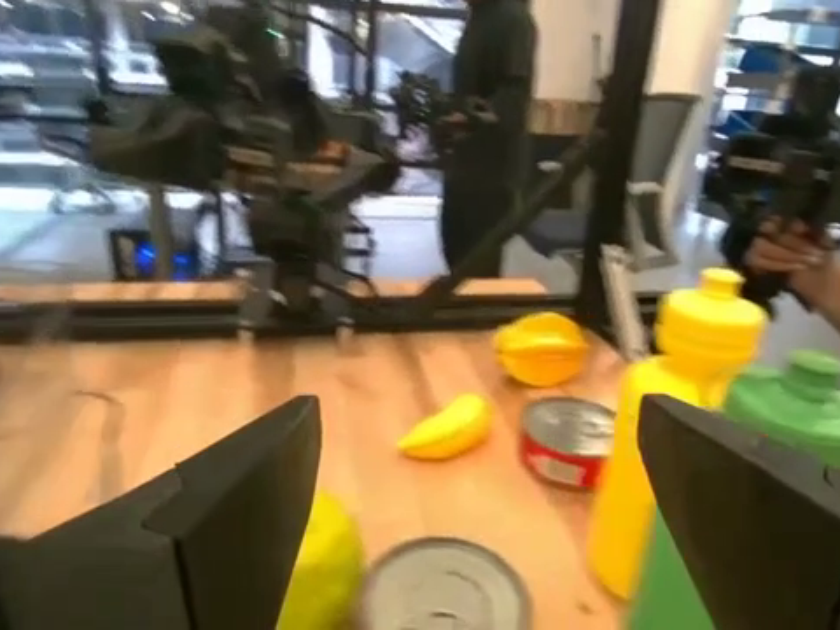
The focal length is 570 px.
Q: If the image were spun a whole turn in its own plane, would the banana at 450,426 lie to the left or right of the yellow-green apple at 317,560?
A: right
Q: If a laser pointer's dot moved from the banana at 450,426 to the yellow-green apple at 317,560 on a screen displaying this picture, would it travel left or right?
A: left
